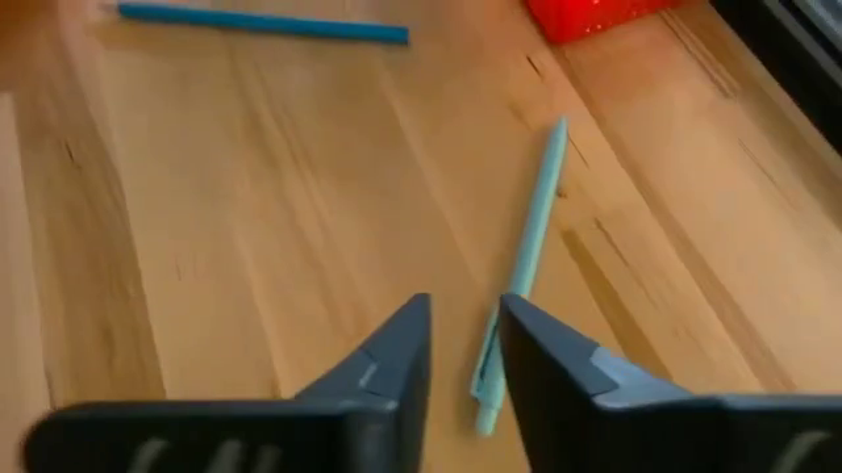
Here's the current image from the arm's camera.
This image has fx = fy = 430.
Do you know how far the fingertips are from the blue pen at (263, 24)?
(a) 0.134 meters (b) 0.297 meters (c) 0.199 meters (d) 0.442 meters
(c)
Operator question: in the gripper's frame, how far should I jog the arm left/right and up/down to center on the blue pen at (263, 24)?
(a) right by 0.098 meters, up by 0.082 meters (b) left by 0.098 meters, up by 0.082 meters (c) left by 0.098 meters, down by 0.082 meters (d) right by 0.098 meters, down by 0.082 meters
(b)
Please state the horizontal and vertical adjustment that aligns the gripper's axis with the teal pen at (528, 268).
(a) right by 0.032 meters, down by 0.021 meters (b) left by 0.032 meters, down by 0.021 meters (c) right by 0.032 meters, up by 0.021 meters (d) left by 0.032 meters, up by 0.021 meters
(a)
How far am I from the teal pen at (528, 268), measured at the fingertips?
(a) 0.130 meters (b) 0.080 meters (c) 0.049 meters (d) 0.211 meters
(b)
